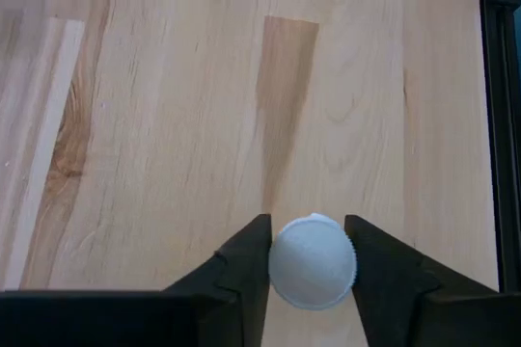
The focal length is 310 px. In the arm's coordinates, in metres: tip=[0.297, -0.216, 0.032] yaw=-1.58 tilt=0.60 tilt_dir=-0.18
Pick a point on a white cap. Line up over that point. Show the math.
White cap: at (312, 262)
Going straight down, the gripper lands at: (313, 230)
Error right in the picture ≈ -0.004 m
Error up in the picture ≈ -0.011 m
Picture right, in the arm's axes = (cos(yaw), sin(yaw)) = (cos(-1.58), sin(-1.58)) = (-0.009, -1.000)
Picture up, in the arm's axes = (-sin(yaw), cos(yaw)) = (1.000, -0.009)
Move = error right × picture right + error up × picture up = -0.004 × (-0.009, -1.000) + (-0.011) × (1.000, -0.009) = (-0.011, 0.004) m
New position = tip + move = (0.297, -0.216) + (-0.011, 0.004) = (0.286, -0.212) m
Distance to move = √((-0.011)² + 0.004²) = 0.012 m
Lined up before the move (within 0.02 m)? 0.012 < 0.02, so yes
